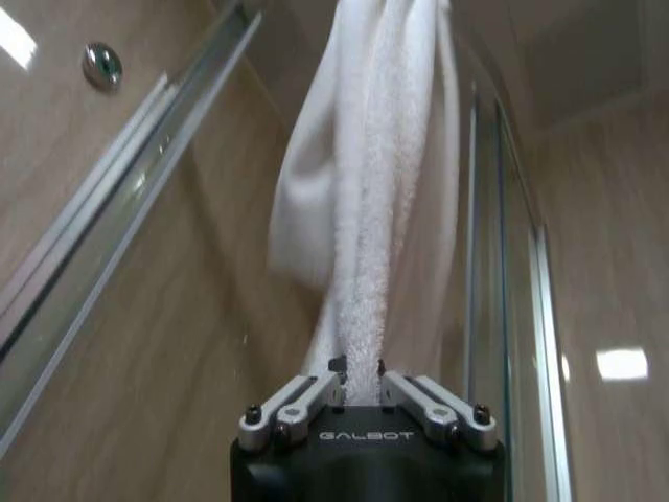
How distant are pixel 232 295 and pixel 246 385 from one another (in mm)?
223

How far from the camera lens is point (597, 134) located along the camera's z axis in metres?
1.061

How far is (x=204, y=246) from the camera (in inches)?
42.95

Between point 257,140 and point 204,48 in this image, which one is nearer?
point 204,48

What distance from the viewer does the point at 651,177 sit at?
0.908 meters

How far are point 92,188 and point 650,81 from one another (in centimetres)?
162.4

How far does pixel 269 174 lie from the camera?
1368 mm

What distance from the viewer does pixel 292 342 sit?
127.4 cm

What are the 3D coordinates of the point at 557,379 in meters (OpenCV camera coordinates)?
(0.529, 0.222, 0.808)

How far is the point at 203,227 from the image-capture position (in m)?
1.106

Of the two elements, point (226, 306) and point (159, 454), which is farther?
point (226, 306)

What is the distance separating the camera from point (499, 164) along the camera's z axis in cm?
76.4

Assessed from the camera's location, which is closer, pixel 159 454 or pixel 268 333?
pixel 159 454

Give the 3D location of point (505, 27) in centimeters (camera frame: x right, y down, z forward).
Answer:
(54.2, -55.1, 108.7)

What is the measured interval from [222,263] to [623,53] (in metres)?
1.375

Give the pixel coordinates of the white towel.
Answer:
[368, 198]

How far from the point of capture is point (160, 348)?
90.9 centimetres

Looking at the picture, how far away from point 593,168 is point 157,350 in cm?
131.8
